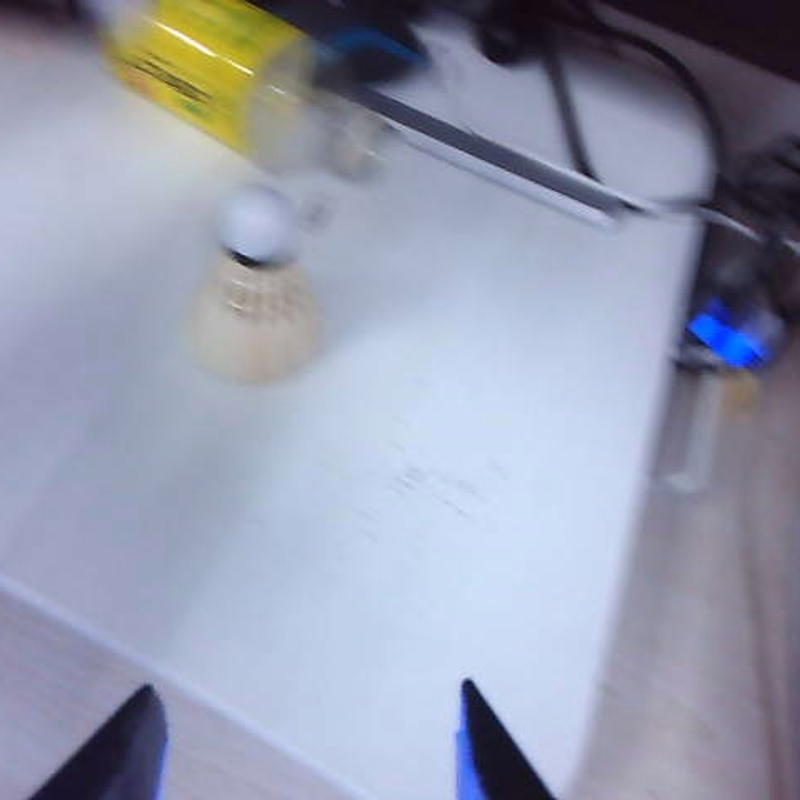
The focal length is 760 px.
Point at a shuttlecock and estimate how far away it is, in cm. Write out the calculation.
Location: (254, 325)
Edge pixels: (195, 298), (302, 273)
Span in pixels = √((302 - 195)² + (298 - 273)²) = 110 px
Physical span ≈ 4.8 cm
Distance = focal length · physical span / span in pixels = 760 · 4.8 / 110 = 33.2 cm
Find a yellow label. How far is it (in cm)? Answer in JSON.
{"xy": [195, 57], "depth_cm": 36.1}
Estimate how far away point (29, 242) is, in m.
0.35
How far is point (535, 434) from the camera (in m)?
0.35
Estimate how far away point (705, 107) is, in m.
0.47
